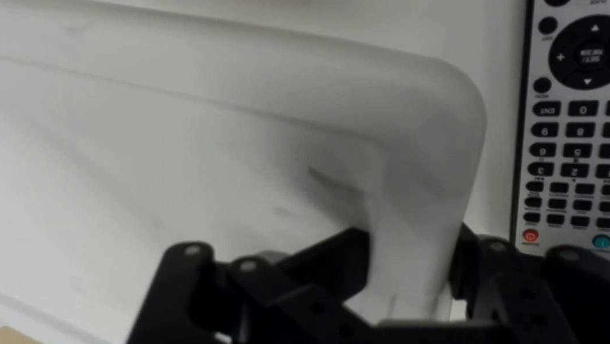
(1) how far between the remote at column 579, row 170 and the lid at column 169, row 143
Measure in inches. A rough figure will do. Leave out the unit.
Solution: 7
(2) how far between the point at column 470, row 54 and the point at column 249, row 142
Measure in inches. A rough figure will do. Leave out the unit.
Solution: 5
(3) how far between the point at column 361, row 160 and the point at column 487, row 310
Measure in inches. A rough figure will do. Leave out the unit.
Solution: 2
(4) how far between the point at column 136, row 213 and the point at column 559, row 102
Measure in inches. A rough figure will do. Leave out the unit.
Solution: 8
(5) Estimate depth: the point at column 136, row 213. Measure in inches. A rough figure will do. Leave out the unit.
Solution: 8
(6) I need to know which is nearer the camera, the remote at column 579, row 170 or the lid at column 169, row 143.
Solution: lid
